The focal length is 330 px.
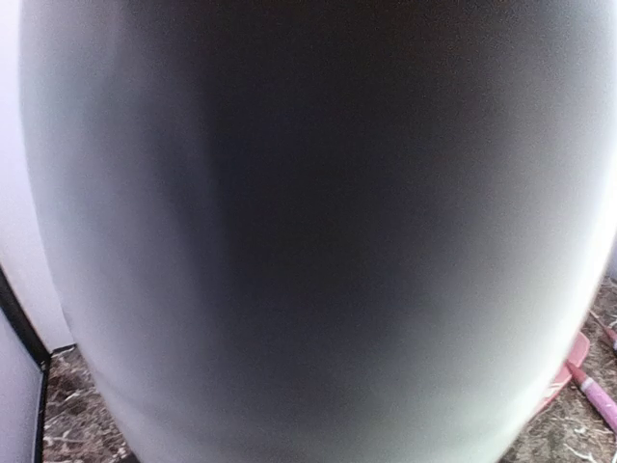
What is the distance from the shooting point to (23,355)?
420mm

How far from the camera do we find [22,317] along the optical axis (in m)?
0.427

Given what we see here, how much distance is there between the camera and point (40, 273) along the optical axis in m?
0.434

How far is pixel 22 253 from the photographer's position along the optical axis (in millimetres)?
408
